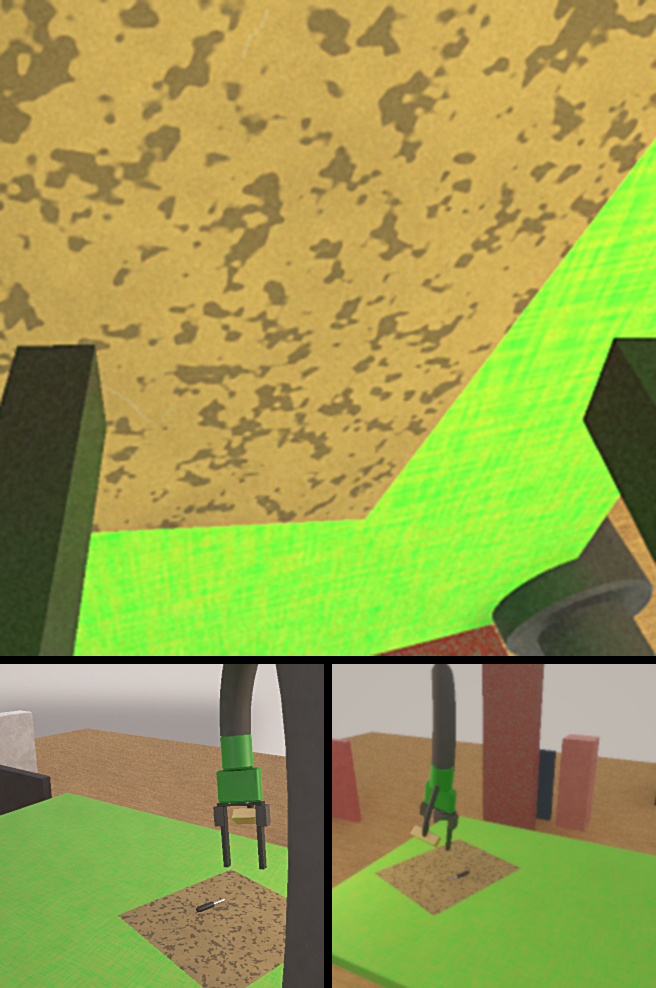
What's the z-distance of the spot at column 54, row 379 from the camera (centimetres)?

8.6 centimetres

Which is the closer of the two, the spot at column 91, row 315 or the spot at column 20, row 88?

the spot at column 20, row 88

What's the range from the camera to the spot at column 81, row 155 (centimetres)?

17.5 centimetres

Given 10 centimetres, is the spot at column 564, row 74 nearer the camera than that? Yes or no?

no

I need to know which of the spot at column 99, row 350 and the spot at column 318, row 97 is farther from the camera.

the spot at column 99, row 350

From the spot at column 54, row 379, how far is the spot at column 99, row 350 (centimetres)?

13.9 centimetres

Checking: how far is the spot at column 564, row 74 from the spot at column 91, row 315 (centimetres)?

13.6 centimetres

